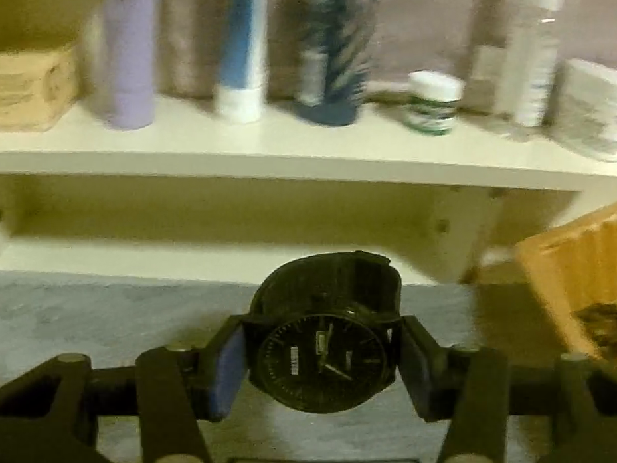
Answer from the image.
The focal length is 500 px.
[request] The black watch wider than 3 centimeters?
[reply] yes
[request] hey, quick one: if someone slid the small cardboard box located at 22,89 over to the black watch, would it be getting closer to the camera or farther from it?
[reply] closer
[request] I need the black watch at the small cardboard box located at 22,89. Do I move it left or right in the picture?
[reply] left
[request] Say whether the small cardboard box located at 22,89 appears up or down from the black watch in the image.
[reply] up
